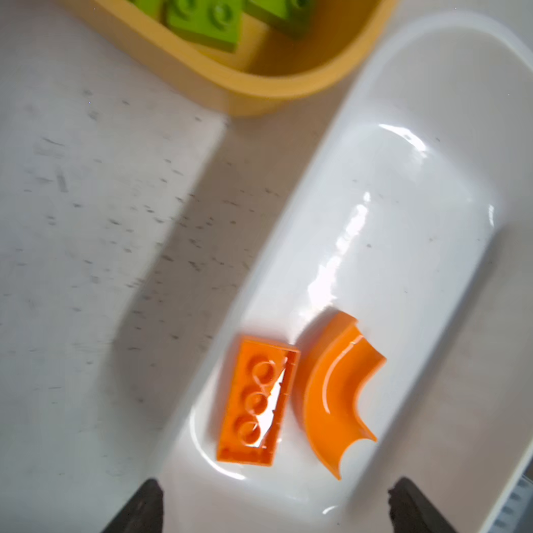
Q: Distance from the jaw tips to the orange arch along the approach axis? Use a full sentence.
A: Only counting the approach direction, the orange arch is forward of the fingertip plane by 92 millimeters.
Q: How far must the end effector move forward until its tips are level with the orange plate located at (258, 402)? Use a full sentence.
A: Only counting the approach direction, the orange plate is forward of the fingertip plane by 85 millimeters.
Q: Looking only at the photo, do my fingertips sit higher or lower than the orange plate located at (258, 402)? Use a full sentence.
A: In the photo, the fingertips appear lower than the orange plate located at (258, 402).
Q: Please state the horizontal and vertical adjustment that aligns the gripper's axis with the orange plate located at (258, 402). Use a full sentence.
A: The sideways and vertical offset from the gripper's axis to the orange plate located at (258, 402) is 8 millimeters left and 46 millimeters down.
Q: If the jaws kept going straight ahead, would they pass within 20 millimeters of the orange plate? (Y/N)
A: N
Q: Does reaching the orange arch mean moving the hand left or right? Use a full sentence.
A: Compared with the jaws, the orange arch is off to the right.
